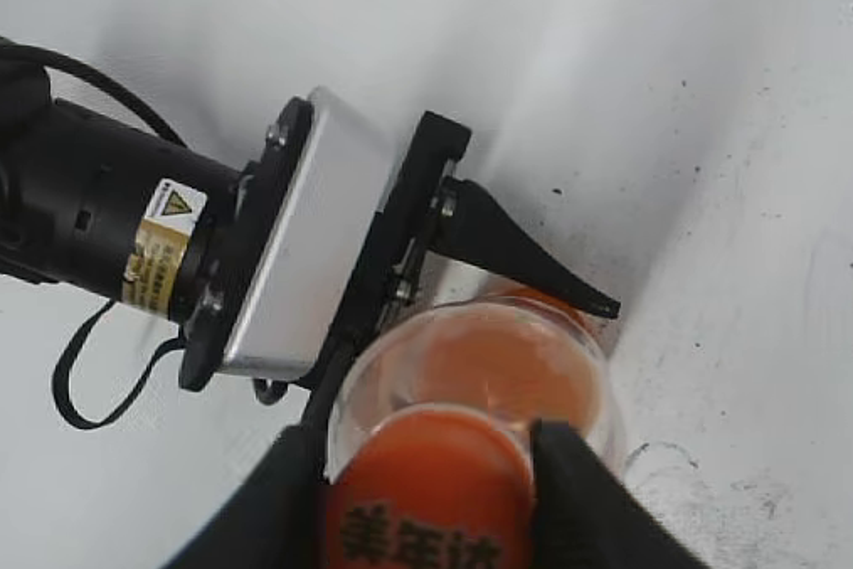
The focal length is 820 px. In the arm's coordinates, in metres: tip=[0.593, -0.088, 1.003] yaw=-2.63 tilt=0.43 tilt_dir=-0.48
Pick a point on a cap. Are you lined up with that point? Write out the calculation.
Cap: pixel (428, 531)
Where the gripper would land: (429, 493)
Gap right in the picture: about 0.004 m
Gap up in the picture: about 0.000 m
Picture right, in the arm's axes = (cos(yaw), sin(yaw)) = (cos(-2.63), sin(-2.63)) = (-0.872, -0.490)
Picture up, in the arm's axes = (-sin(yaw), cos(yaw)) = (0.490, -0.872)
Move = gap right * picture right + gap up * picture up = 0.004 * (-0.872, -0.490) + 0.000 * (0.490, -0.872) = (-0.003, -0.002) m
Goal = tip + move = (0.593, -0.088) + (-0.003, -0.002) = (0.590, -0.090) m
Distance to move = sqrt((-0.003)^2 + (-0.002)^2) = 0.004 m
Lined up (within 0.02 m)? 0.004 < 0.02, so yes
